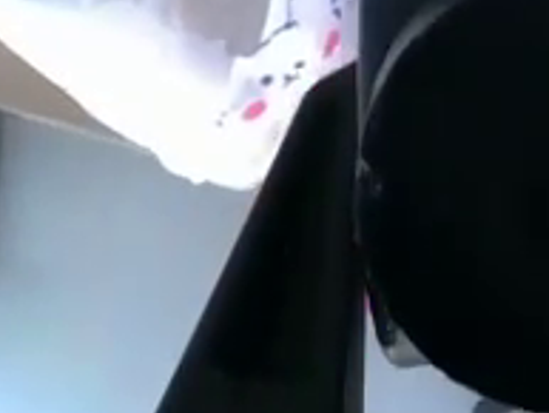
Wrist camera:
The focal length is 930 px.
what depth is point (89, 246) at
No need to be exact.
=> Maybe 197 cm.
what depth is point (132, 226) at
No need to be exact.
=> Maybe 187 cm.
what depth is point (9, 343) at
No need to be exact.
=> Maybe 216 cm.
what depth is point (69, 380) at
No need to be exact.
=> Maybe 199 cm.
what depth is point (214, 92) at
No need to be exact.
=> Maybe 51 cm.
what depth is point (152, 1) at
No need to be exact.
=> Maybe 57 cm.
